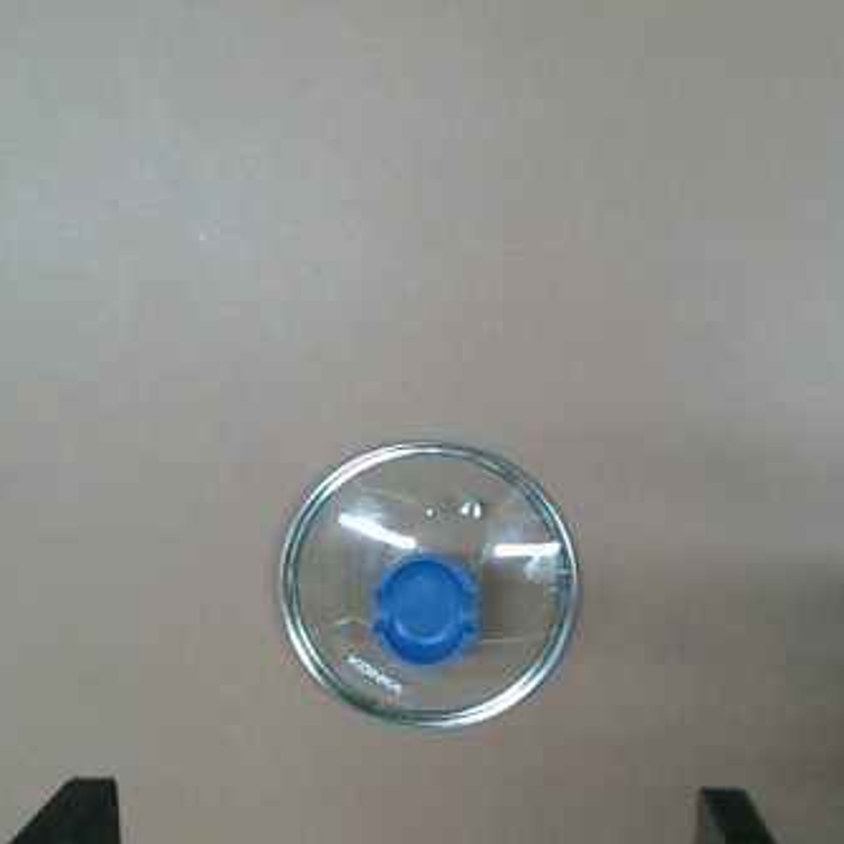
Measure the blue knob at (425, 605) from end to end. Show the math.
Actual size ≈ 5.9 cm
Edges: (425, 557), (425, 665)
Apparent size = 665 - 557 = 108 px
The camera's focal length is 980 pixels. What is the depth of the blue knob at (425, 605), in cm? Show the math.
Depth = focal length · actual size / apparent size = 980 · 5.9 / 108 = 53.5 cm
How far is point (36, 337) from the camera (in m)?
0.554
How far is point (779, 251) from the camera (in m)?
0.553
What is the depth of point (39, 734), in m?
0.588
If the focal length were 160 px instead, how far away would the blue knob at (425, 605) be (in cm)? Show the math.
Depth = focal length · actual size / apparent size = 160 · 5.9 / 108 = 8.7 cm
